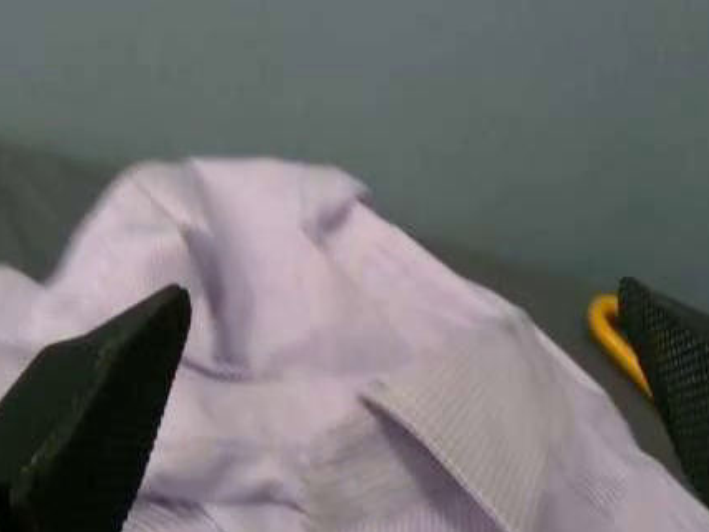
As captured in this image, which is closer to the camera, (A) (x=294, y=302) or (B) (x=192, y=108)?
(A) (x=294, y=302)

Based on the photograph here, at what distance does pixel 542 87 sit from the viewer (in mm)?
444

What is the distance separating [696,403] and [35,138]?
0.561 m

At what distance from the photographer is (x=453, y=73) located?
447 millimetres

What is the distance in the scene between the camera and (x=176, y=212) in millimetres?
295

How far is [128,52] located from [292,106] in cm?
14.3

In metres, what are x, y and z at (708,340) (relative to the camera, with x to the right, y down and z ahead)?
(0.061, 0.010, 0.092)

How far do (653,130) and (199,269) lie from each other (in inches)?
14.94

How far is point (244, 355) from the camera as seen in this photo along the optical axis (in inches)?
12.03

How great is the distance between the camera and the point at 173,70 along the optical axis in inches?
18.53

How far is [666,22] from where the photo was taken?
410mm

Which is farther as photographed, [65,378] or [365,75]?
[365,75]

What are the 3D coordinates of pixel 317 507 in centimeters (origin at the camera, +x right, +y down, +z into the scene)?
(-1.7, 8.3, 24.2)

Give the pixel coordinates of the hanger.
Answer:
[612,330]

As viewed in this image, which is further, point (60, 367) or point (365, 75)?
point (365, 75)

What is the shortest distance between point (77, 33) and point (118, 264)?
0.267 metres

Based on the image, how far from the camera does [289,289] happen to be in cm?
31.7

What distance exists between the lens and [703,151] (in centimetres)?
45.4
